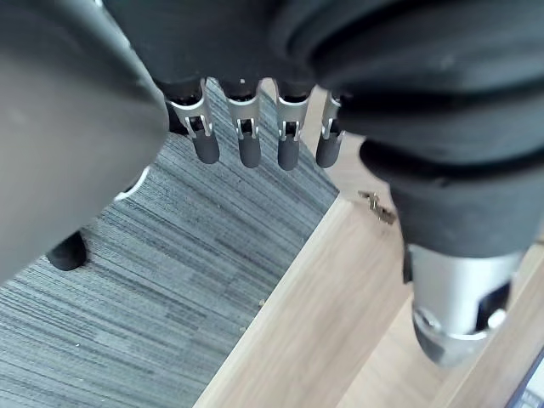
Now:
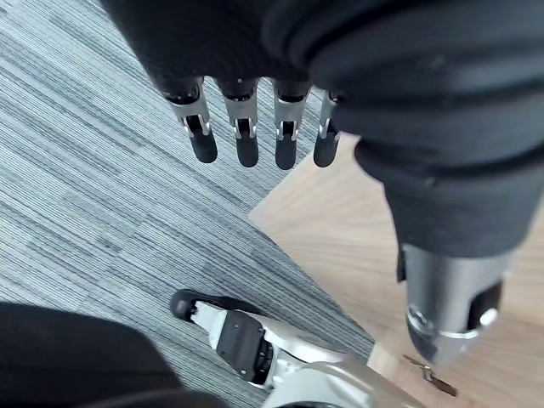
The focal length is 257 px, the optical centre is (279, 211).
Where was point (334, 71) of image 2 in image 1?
on the gripper
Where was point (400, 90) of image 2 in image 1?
on the gripper
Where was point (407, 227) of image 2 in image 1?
on the gripper
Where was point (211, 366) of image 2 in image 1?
[197, 194]
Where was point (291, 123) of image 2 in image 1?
on the gripper
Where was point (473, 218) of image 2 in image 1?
on the gripper
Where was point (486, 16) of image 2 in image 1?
on the gripper
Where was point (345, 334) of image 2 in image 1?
[314, 187]
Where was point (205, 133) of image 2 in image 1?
on the gripper
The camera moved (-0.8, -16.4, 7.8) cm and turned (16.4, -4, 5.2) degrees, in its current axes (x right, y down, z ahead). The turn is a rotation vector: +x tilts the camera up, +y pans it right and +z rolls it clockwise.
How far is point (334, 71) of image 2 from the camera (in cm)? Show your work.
Same point in image 1: it moves with the camera, so can't triangulate
Depth: about 4.6 cm
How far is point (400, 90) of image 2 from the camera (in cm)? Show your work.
Same point in image 1: it moves with the camera, so can't triangulate
Depth: about 3.9 cm
